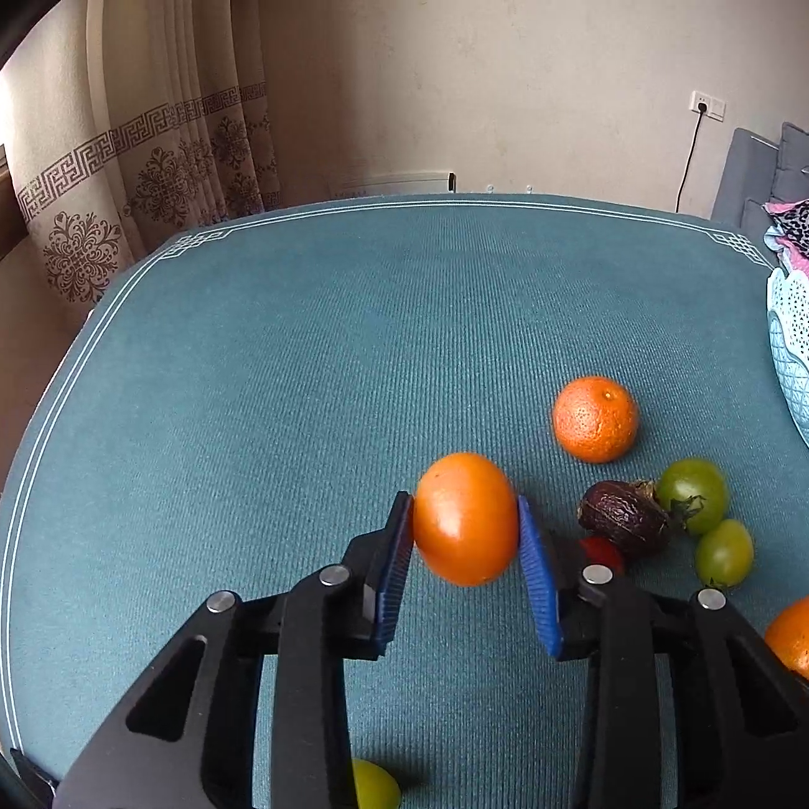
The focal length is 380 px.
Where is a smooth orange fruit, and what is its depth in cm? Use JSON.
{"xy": [465, 519], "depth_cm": 10.9}
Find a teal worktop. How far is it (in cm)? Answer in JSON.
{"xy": [279, 373], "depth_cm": 20.1}
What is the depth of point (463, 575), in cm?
11.2
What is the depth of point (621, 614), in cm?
6.3
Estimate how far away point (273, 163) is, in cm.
93.6
